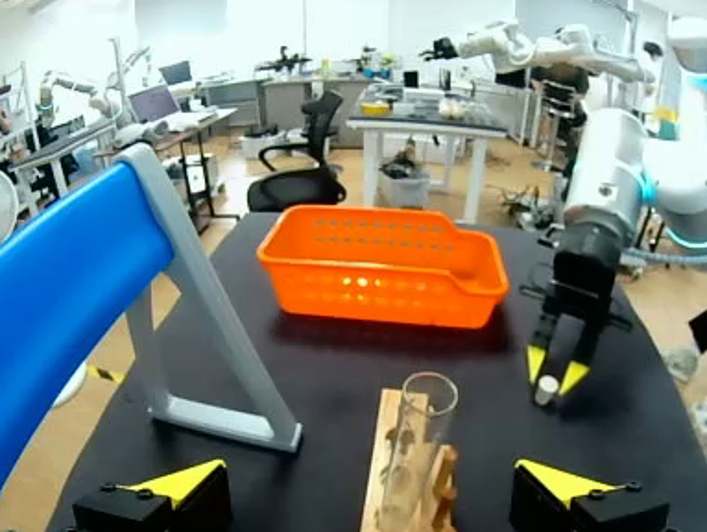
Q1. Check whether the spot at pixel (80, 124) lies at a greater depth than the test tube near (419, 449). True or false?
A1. true

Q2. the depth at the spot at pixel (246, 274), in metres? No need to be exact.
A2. Estimated at 0.57 m.

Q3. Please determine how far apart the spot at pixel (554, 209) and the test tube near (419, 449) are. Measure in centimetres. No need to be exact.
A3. Just about 238 cm.

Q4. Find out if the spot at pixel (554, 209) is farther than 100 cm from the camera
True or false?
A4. true

